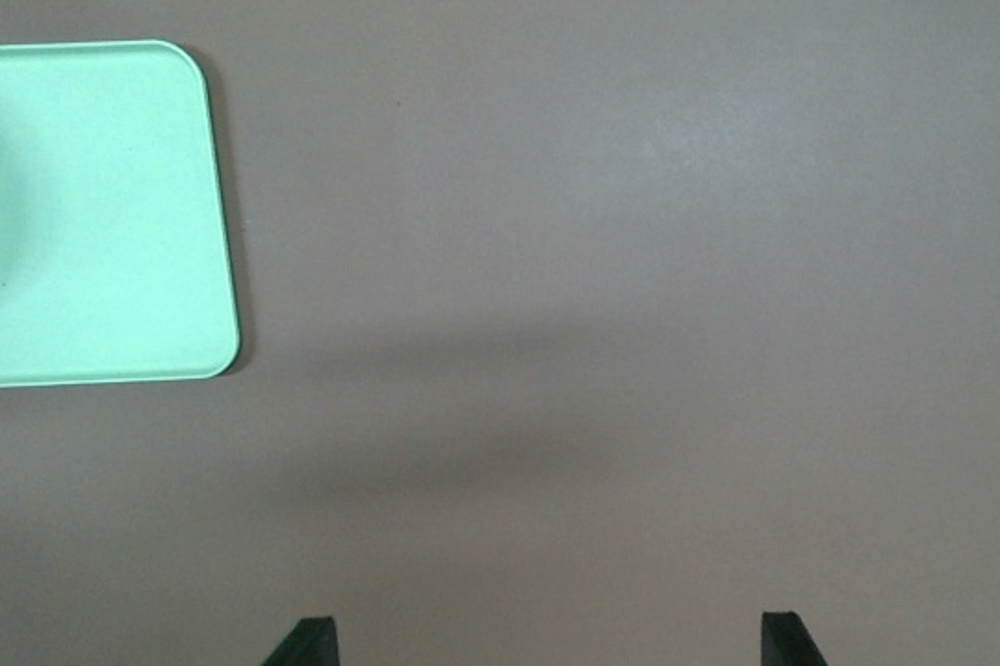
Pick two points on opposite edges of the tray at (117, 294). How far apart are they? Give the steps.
Actual size ≈ 26.7 cm
Opposite edges: (107, 44), (120, 379)
Size in pixels = √((120 - 107)² + (379 - 44)²) = 335 px
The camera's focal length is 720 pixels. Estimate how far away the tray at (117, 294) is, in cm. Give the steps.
Distance from the camera = focal length · actual size / size in pixels = 720 · 26.7 / 335 = 57.4 cm
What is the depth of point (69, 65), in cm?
55.5
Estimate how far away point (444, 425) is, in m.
0.610
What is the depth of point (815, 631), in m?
0.643
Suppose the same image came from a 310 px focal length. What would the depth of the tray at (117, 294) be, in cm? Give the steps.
Distance from the camera = focal length · actual size / size in pixels = 310 · 26.7 / 335 = 24.7 cm
